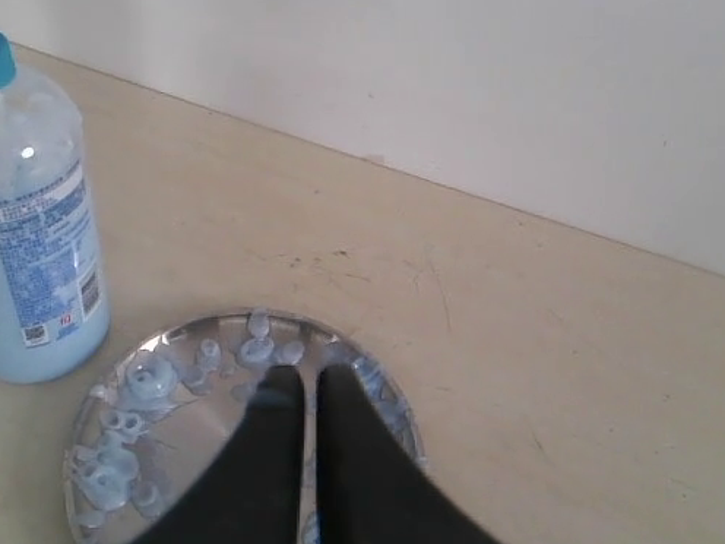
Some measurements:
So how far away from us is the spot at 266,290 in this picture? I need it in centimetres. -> 53.8 centimetres.
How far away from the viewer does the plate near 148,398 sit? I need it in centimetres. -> 45.3 centimetres.
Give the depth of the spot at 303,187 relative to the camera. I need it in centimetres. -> 62.8 centimetres.
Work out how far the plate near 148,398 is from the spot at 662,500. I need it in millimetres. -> 320 millimetres.
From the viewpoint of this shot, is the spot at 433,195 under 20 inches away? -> No.
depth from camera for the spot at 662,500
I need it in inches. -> 18.1 inches.
